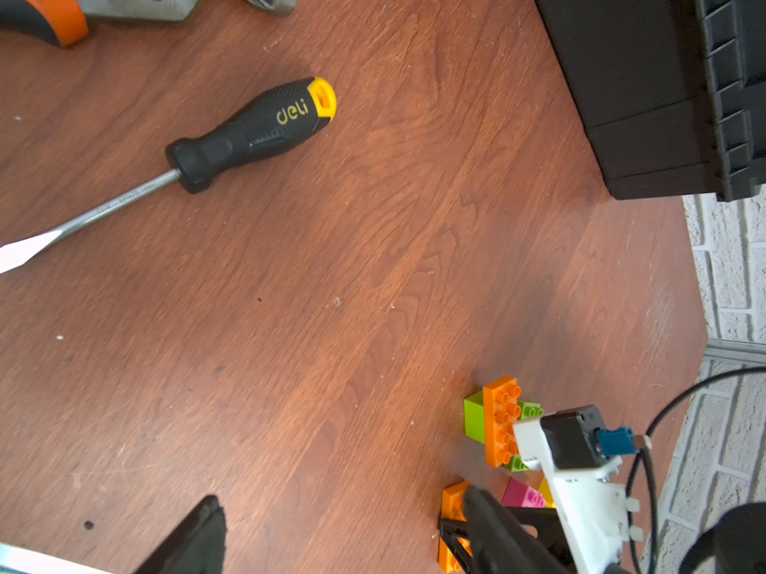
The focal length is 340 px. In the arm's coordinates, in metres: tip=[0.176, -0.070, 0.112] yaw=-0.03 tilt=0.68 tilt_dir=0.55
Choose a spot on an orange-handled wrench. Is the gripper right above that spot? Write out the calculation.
Orange-handled wrench: at (55, 21)
Going straight down, the gripper lands at: (237, 384)
Gap right in the picture ≈ -0.063 m
Gap up in the picture ≈ 0.145 m
Picture right, in the arm's axes = (cos(yaw), sin(yaw)) = (cos(-0.03), sin(-0.03)) = (1.000, -0.030)
Picture up, in the arm's axes = (-sin(yaw), cos(yaw)) = (0.030, 1.000)
Move = gap right * picture right + gap up * picture up = -0.063 * (1.000, -0.030) + 0.145 * (0.030, 1.000) = (-0.059, 0.147) m
Goal = tip + move = (0.176, -0.070) + (-0.059, 0.147) = (0.117, 0.077) m
Distance to move = sqrt((-0.059)^2 + 0.147^2) = 0.158 m
Lined up (within 0.02 m)? 0.158 >= 0.02, so no
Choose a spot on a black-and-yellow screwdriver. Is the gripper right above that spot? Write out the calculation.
Black-and-yellow screwdriver: at (239, 136)
Going straight down, the gripper lands at: (237, 384)
Gap right in the picture ≈ -0.001 m
Gap up in the picture ≈ 0.117 m
Picture right, in the arm's axes = (cos(yaw), sin(yaw)) = (cos(-0.03), sin(-0.03)) = (1.000, -0.030)
Picture up, in the arm's axes = (-sin(yaw), cos(yaw)) = (0.030, 1.000)
Move = gap right * picture right + gap up * picture up = -0.001 * (1.000, -0.030) + 0.117 * (0.030, 1.000) = (0.003, 0.117) m
Goal = tip + move = (0.176, -0.070) + (0.003, 0.117) = (0.179, 0.047) m
Distance to move = sqrt(0.003^2 + 0.117^2) = 0.117 m
Lined up (within 0.02 m)? 0.117 >= 0.02, so no
